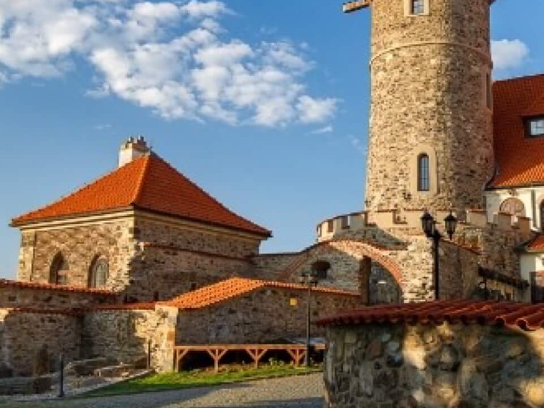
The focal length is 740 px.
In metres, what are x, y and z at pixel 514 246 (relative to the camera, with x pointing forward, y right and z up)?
(29.40, 10.08, -1.77)

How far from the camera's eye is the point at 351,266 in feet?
96.5

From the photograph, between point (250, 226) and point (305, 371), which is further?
point (250, 226)

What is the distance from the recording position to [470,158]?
31.9 meters

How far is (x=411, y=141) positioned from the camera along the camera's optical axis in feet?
105

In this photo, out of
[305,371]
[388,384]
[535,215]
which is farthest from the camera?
[535,215]

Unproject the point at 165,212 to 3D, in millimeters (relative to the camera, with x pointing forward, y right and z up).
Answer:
(31227, -4183, -326)

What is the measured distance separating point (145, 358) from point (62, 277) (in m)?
9.60

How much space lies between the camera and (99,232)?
3134cm

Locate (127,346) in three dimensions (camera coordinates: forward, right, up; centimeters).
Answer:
(2540, -460, -469)

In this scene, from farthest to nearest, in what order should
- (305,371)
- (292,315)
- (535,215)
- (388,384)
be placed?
(535,215) → (292,315) → (305,371) → (388,384)

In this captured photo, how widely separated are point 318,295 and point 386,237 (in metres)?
4.43

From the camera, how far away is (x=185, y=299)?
81.4 ft

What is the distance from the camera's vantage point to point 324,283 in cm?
3066

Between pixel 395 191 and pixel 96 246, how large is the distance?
41.4 ft

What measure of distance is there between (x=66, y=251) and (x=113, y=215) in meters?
3.28

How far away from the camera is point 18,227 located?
34.6 metres

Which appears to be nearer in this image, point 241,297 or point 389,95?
point 241,297

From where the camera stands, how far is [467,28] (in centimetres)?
3271

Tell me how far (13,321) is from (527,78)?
27.1 metres

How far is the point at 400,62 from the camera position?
32.9m

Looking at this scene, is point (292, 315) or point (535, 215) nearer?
point (292, 315)

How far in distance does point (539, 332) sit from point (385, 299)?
23104 mm
